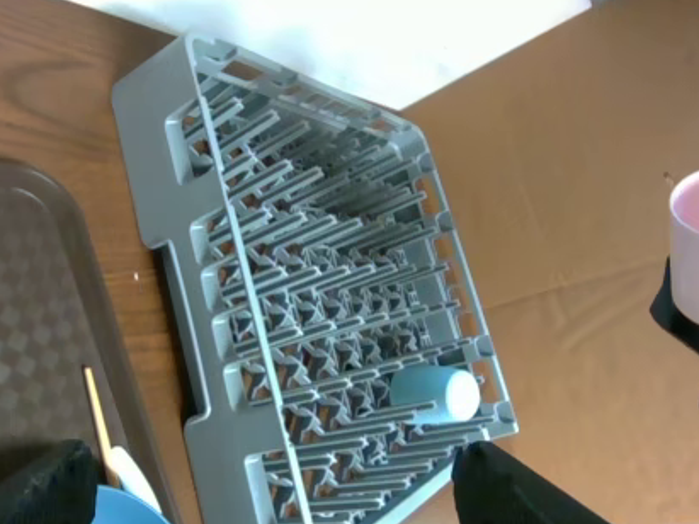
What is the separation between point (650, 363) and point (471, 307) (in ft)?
1.092

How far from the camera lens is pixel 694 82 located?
34.50 inches

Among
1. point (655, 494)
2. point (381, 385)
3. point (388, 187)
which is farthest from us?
point (655, 494)

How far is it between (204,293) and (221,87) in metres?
0.223

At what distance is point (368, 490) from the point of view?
0.579 metres

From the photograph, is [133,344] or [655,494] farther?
[655,494]

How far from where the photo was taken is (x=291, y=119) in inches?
25.59

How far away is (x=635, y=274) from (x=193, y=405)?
75.8 centimetres

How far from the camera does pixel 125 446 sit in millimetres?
385

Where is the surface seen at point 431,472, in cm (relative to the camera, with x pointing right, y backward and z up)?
(10.2, -71.8, -26.9)

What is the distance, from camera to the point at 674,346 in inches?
35.94

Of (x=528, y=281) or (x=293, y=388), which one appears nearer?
(x=293, y=388)

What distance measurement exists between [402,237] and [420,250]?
1.35 inches

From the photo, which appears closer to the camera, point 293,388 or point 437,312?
point 293,388

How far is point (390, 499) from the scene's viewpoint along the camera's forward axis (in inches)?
24.74

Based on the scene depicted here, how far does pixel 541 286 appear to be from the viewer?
1001 millimetres

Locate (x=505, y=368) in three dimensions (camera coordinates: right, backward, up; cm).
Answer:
(27.9, -104.1, -19.4)

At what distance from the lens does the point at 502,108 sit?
100.5 cm

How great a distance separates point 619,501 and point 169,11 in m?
0.994

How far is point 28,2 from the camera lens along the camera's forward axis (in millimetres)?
443

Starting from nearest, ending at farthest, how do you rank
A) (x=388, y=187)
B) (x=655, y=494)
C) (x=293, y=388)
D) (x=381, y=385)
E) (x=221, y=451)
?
(x=221, y=451), (x=293, y=388), (x=381, y=385), (x=388, y=187), (x=655, y=494)

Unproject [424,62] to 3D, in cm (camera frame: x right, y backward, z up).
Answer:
(11.6, -91.5, 32.1)

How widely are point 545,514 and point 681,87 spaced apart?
0.978 metres
